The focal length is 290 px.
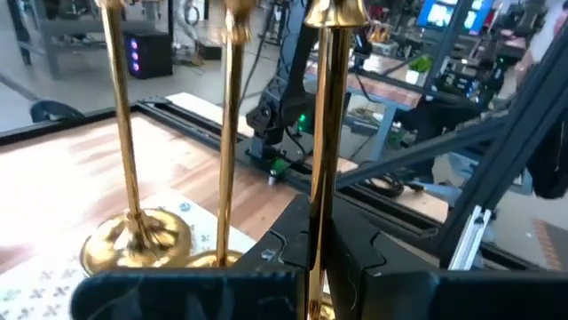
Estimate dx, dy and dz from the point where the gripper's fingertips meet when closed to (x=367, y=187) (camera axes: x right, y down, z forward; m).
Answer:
(0.142, 0.027, 0.423)

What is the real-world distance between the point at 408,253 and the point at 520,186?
178.6cm

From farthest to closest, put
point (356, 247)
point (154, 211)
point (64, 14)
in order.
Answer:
point (64, 14)
point (154, 211)
point (356, 247)

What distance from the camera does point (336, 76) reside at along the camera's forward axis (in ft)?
0.23

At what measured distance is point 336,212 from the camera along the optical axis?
87 mm

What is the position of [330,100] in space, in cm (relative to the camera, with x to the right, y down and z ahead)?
(1.1, -1.6, 7.2)

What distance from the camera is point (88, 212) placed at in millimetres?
422

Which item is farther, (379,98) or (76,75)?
(76,75)

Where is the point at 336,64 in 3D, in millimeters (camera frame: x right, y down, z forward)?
(12, -23, 69)

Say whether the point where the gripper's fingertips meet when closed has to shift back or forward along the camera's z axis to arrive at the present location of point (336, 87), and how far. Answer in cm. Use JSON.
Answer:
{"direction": "back", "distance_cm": 3.9}

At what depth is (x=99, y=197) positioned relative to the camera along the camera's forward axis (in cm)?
45.2

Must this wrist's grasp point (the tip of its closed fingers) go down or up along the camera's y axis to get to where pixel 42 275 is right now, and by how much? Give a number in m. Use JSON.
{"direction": "down", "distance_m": 0.111}

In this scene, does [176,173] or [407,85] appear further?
[407,85]

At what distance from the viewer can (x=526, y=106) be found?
321mm

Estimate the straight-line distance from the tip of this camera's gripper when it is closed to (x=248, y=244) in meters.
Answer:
0.12

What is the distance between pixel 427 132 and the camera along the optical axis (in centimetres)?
141.6

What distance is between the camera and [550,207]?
2.16 meters

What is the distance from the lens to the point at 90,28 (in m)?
3.33

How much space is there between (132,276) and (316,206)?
0.06 m

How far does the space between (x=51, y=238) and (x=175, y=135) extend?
1.128 feet

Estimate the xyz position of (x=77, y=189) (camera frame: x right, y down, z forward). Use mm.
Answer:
(-335, 44, 458)

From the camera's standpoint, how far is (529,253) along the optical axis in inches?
64.70

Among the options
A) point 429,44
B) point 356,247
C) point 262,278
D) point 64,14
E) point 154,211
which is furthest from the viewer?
point 64,14

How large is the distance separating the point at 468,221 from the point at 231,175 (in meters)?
0.39

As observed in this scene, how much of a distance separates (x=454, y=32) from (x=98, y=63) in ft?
12.92

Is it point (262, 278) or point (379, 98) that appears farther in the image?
point (379, 98)

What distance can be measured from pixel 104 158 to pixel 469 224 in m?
0.62
